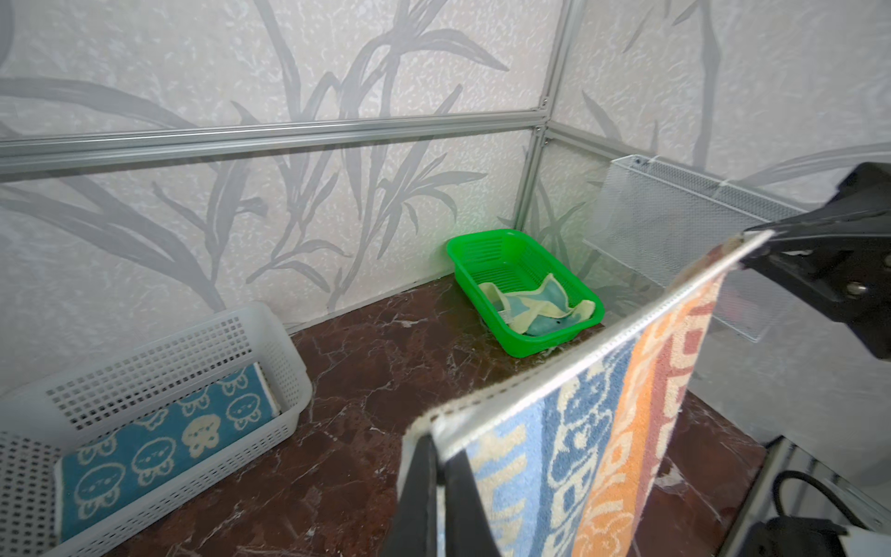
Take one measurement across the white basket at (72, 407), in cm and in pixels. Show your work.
Actual size ~ 24.7 cm
Opposite edges: (113, 357), (171, 510)
Size in the image = sqrt((171 - 113)**2 + (510 - 357)**2) = 164 px
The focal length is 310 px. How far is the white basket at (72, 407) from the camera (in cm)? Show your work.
Distance = focal length * actual size / size in the image = 310 * 24.7 / 164 = 46.7 cm
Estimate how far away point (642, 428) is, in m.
0.19
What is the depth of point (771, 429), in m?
0.63
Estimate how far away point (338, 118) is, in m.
0.56
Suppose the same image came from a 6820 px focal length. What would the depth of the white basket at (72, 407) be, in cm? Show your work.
Distance = focal length * actual size / size in the image = 6820 * 24.7 / 164 = 1027.2 cm
